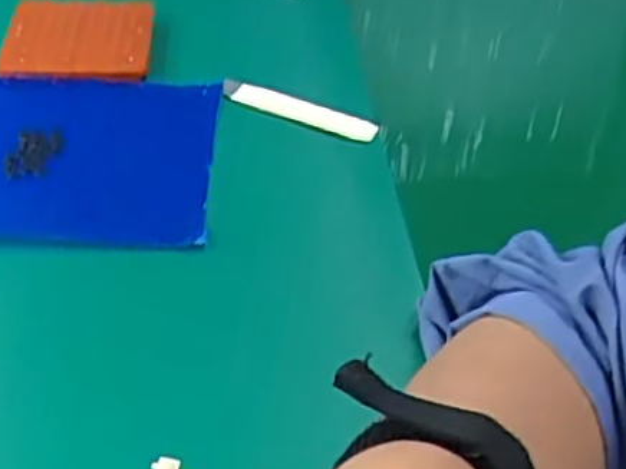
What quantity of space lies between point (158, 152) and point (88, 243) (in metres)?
0.07

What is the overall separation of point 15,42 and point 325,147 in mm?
204

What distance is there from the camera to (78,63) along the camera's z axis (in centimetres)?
52.8

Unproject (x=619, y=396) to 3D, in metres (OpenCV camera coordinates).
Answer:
(0.108, 0.057, 0.302)

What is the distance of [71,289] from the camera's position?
42.0 cm

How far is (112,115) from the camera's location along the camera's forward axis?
0.49 m

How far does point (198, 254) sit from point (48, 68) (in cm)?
18.2

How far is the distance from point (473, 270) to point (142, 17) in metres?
0.32

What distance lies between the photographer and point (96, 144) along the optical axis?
481 millimetres

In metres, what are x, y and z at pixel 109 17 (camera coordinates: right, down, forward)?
(-0.130, -0.139, 0.559)

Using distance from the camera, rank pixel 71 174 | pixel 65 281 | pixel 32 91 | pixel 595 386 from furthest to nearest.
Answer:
1. pixel 32 91
2. pixel 71 174
3. pixel 65 281
4. pixel 595 386

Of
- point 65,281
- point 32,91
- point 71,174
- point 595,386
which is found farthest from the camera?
point 32,91

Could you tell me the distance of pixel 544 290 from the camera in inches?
13.06

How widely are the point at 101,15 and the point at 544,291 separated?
0.36 m

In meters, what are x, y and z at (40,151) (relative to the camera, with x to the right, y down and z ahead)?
(-0.150, -0.046, 0.479)

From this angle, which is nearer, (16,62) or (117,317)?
(117,317)

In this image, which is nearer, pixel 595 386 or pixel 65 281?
pixel 595 386

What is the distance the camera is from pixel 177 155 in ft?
1.53

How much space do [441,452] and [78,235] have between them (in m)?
0.25

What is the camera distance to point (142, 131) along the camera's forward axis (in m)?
0.48

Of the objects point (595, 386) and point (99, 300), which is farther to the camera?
point (99, 300)

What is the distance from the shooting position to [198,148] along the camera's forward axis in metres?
0.47

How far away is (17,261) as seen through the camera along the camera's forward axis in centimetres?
41.8
